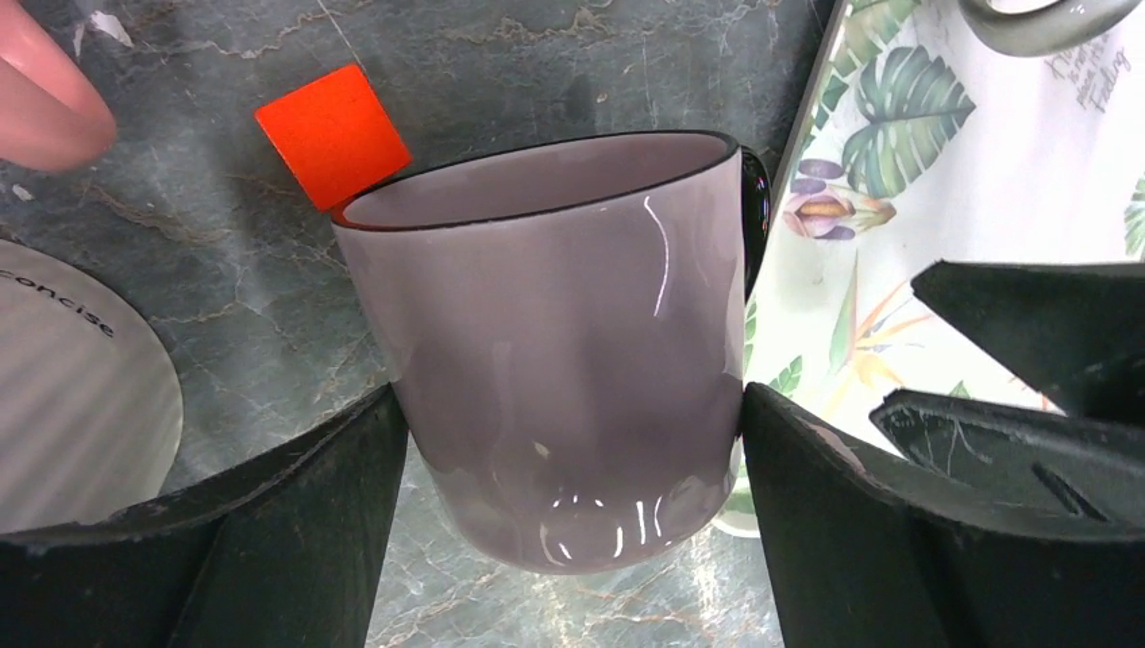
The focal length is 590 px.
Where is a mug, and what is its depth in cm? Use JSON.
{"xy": [554, 259], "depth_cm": 9.8}
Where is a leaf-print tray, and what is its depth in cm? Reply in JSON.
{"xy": [964, 158], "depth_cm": 24.6}
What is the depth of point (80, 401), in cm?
9.9
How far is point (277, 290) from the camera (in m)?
0.158
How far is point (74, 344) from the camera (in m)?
0.111
